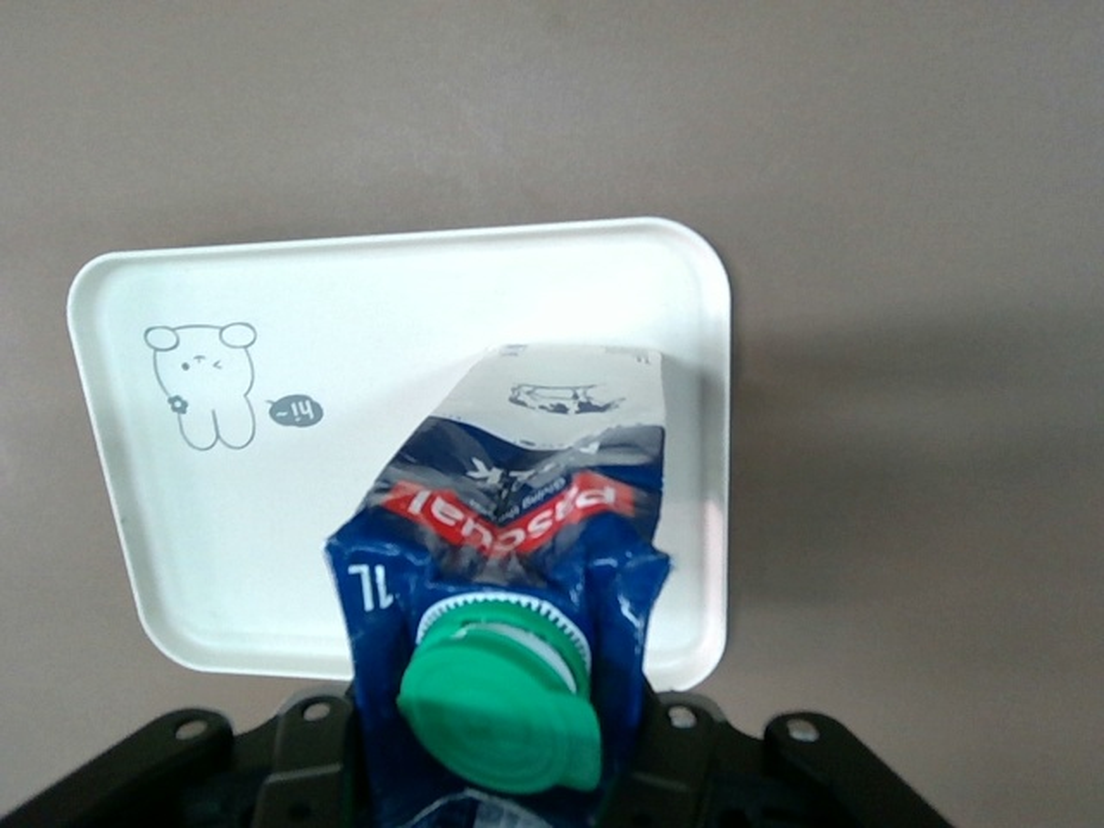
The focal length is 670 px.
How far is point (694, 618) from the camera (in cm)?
31.4
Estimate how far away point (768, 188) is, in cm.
26.7
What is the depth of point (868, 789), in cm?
9.6
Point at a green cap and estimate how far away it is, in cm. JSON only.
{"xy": [495, 682], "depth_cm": 9.9}
